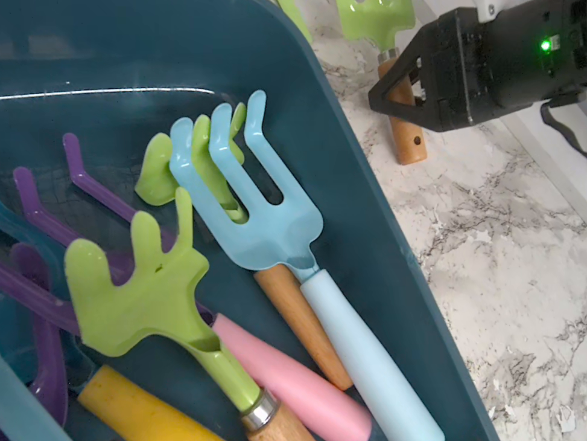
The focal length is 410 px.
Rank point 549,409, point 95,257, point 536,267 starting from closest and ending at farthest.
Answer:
point 95,257 < point 549,409 < point 536,267

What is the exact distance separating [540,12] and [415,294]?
157 mm

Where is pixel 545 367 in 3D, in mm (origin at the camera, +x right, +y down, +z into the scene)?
(215, 117, 341)

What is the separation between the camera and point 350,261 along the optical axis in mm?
236

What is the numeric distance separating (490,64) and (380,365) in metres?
0.176

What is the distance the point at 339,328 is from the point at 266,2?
0.172 meters

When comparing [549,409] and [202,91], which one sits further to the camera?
[549,409]

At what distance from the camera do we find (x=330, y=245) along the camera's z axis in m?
0.245

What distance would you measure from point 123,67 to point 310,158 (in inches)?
4.59

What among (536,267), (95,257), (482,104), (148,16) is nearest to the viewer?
(95,257)

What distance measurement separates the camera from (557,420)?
12.79 inches

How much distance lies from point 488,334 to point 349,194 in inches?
7.32

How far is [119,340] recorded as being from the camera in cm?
16.6

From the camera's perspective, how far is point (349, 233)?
0.763ft

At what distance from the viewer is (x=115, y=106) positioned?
234 mm

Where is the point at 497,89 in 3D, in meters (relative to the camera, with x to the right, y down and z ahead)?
(0.123, -0.074, 0.246)

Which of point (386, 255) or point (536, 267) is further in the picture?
point (536, 267)

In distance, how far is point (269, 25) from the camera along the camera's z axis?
0.231m

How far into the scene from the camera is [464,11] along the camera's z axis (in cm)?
24.7

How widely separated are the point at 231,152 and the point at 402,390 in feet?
0.510

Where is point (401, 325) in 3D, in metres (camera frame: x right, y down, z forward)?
(0.058, 0.053, 0.217)

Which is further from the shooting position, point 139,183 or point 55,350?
point 139,183

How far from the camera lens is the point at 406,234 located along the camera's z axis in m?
0.322
